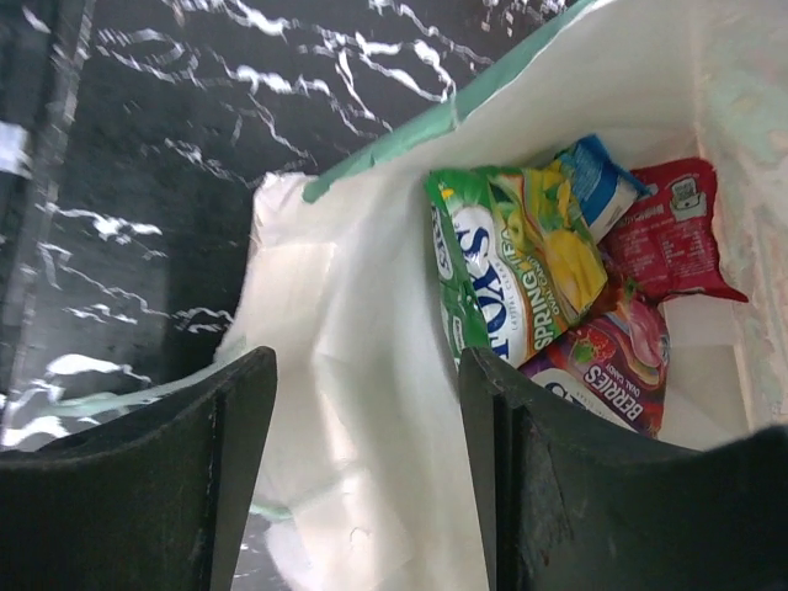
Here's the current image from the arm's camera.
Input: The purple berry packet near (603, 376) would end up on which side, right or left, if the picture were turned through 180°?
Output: left
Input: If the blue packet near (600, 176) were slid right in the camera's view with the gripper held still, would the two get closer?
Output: no
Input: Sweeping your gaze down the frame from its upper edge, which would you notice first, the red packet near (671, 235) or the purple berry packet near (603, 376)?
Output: the red packet
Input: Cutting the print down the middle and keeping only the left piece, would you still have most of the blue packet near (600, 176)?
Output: no
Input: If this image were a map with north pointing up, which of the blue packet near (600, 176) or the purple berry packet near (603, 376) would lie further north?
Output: the blue packet
